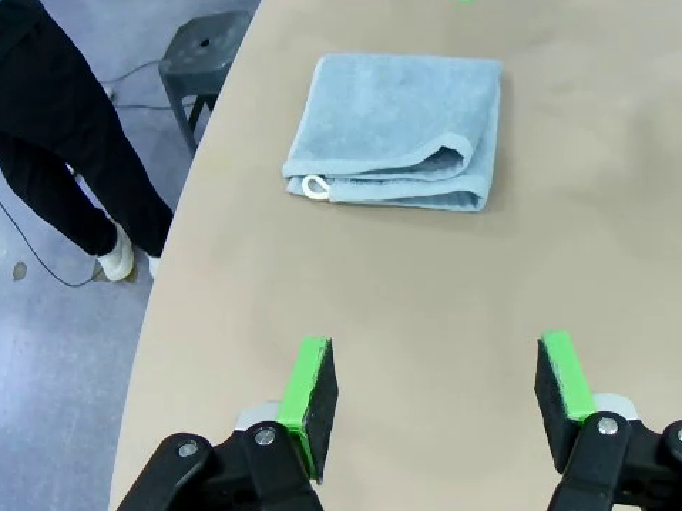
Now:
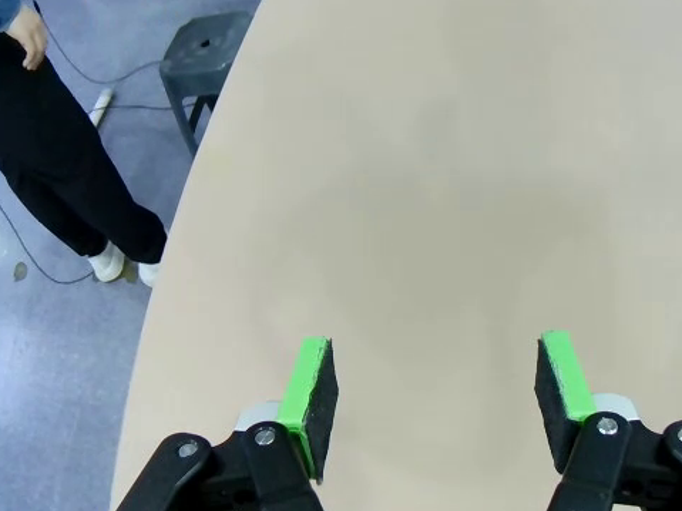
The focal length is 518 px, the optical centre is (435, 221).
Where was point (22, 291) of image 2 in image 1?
[21, 290]
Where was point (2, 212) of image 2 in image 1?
[1, 211]
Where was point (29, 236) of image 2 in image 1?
[31, 235]
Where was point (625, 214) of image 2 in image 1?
[626, 213]
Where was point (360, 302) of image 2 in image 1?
[360, 301]
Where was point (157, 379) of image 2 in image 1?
[156, 378]
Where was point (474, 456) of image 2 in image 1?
[475, 455]
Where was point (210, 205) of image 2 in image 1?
[209, 204]
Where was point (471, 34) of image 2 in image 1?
[472, 34]
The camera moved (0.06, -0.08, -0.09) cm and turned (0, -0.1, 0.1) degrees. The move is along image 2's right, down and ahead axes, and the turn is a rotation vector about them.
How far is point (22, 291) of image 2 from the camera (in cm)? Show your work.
In image 1: (21, 290)
Lens distortion: too large to triangulate
Depth by eye ~ 139.3 cm
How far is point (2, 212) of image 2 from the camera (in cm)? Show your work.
In image 1: (1, 211)
Lens distortion: too large to triangulate
Depth by eye ~ 157.1 cm
